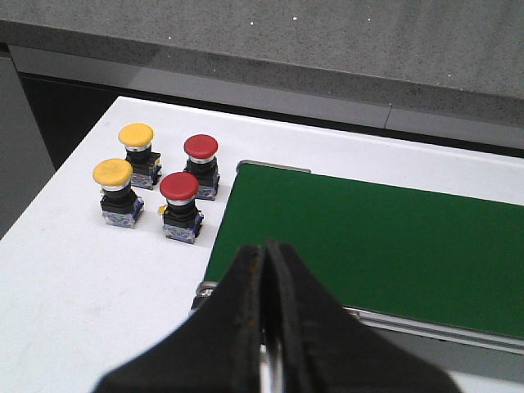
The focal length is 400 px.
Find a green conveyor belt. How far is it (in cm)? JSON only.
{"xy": [422, 255], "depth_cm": 36.4}
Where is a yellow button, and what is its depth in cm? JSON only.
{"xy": [113, 172], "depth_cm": 40.6}
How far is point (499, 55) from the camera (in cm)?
61.1
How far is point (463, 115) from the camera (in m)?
0.56
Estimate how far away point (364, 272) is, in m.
0.35
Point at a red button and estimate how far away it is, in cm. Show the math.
Location: (201, 146)
Endpoints: (184, 146), (217, 146)
Size in pixels = 217 - 184 = 33 px
True size ≈ 3.6 cm
Depth = focal length · true size / size in pixels = 400 · 3.6 / 33 = 43.6 cm
